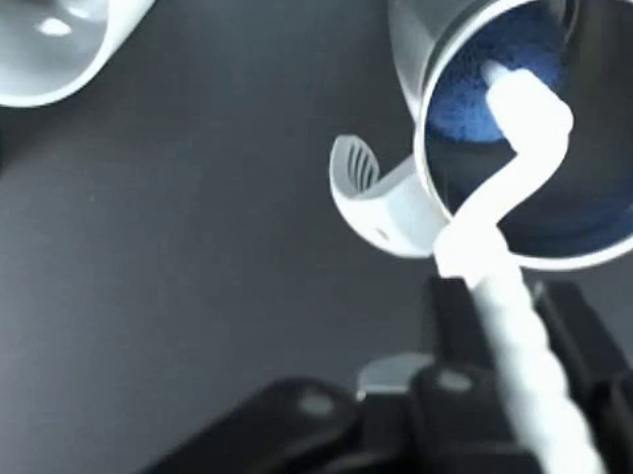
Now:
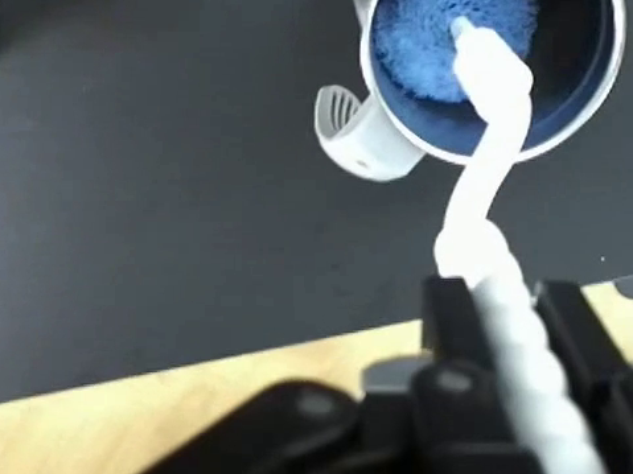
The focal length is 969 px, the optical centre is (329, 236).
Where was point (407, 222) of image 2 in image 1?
hidden
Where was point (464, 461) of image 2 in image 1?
on the gripper
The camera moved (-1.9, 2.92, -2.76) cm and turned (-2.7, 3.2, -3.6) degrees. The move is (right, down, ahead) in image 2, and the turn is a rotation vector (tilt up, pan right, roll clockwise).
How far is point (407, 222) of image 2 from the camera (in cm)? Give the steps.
In image 1: hidden, so can't triangulate
Estimated depth ≈ 59.6 cm
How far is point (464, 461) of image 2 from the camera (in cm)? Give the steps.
In image 1: it moves with the camera, so can't triangulate
Estimated depth ≈ 10.3 cm
